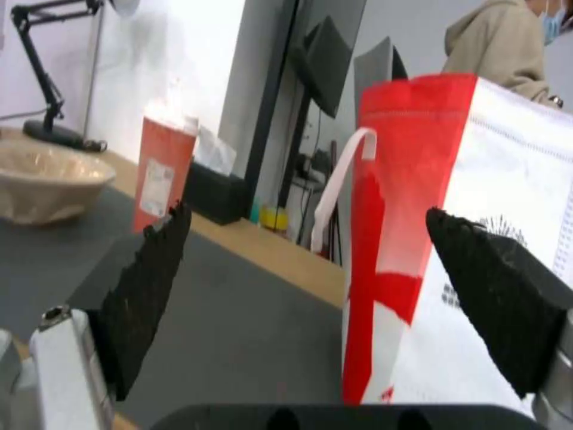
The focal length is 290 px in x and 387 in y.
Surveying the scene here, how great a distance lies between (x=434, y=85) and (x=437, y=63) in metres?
2.759

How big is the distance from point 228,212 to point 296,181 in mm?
1151

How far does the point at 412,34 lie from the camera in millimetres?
2556

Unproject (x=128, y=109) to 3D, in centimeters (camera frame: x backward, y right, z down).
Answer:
(-102.9, -56.6, -28.0)

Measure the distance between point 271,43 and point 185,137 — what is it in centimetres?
76.6

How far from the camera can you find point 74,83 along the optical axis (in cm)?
104.2

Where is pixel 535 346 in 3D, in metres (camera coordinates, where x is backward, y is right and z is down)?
(-0.078, 0.067, 0.027)

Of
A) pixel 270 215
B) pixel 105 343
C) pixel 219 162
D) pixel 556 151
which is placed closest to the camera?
pixel 105 343

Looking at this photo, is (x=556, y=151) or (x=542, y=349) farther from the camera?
(x=556, y=151)

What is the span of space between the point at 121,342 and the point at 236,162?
104.0 centimetres

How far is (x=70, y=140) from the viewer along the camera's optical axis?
879mm

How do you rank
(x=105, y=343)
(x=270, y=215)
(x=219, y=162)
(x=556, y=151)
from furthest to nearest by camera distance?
(x=270, y=215) > (x=219, y=162) > (x=556, y=151) > (x=105, y=343)

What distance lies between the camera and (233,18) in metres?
0.898

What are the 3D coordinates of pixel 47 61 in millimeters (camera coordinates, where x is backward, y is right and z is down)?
(-1061, -885, -421)

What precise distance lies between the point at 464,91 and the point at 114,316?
0.236 meters

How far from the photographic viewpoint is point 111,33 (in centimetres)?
102.4

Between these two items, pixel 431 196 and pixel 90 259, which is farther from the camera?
pixel 90 259

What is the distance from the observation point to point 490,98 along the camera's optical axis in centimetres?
20.3

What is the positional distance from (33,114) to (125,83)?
1.336 feet

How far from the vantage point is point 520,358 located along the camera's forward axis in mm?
82

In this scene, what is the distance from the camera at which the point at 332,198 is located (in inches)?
12.65

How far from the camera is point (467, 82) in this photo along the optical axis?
0.683 ft

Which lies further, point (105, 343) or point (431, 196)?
point (431, 196)
